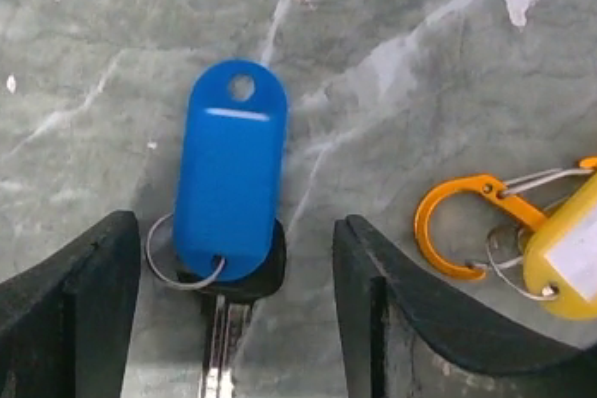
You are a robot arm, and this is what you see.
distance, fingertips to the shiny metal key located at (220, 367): 1.4 inches
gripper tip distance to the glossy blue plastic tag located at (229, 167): 0.5 inches
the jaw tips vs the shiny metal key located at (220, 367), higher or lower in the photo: higher
